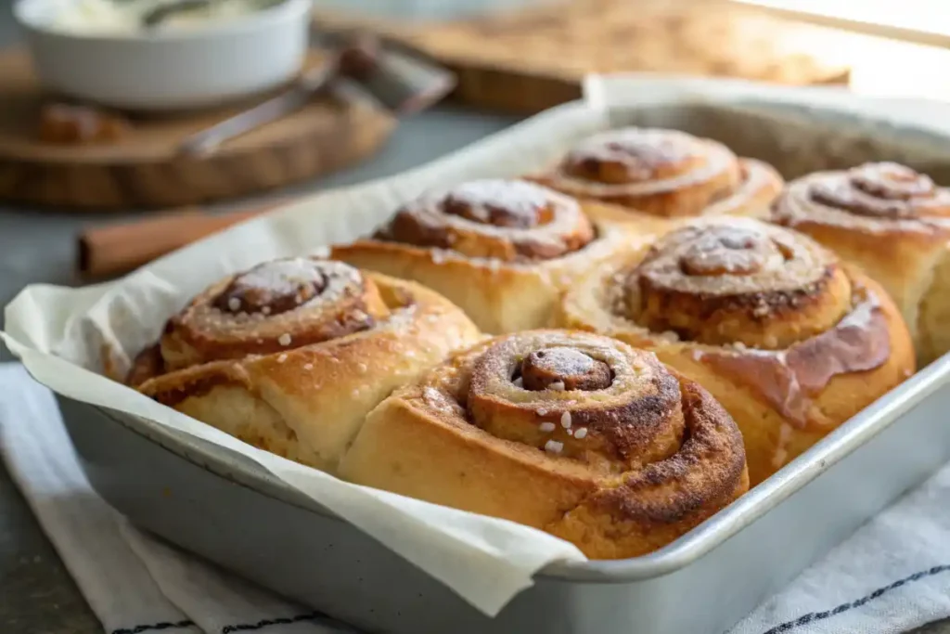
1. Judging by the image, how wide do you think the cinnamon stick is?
The width of the cinnamon stick is 14 mm.
